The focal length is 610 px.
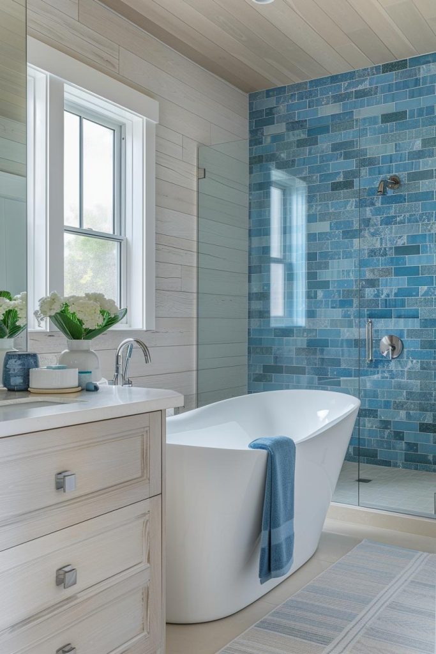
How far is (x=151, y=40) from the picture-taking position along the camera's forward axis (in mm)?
3490

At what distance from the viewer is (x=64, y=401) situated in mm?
1707

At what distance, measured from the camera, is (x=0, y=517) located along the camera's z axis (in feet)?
4.24

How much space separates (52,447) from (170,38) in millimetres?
2873

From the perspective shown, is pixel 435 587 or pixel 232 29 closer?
pixel 435 587

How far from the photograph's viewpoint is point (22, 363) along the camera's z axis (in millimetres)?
1875

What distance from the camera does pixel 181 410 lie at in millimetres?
3744

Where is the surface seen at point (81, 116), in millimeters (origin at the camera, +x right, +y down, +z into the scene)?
(-703, -1083, 3146)

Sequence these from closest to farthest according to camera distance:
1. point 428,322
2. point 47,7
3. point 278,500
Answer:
point 278,500 → point 47,7 → point 428,322

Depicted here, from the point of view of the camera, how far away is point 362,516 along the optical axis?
3393 mm

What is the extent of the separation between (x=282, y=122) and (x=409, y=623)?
3.33 meters

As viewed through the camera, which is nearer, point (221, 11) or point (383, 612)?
point (383, 612)

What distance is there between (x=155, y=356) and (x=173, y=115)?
4.83 feet

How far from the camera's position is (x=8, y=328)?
2.08m

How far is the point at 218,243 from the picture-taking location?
12.8ft

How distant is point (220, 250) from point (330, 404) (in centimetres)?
120

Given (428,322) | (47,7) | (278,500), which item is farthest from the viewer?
(428,322)

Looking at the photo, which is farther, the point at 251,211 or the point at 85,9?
the point at 251,211

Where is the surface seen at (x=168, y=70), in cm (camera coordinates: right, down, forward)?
(-29, -153, 365)

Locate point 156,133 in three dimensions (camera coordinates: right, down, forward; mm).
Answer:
(-361, -1125, 3559)

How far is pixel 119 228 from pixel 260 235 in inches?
34.8

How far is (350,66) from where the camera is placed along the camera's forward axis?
4008 mm

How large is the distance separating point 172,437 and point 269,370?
102 centimetres
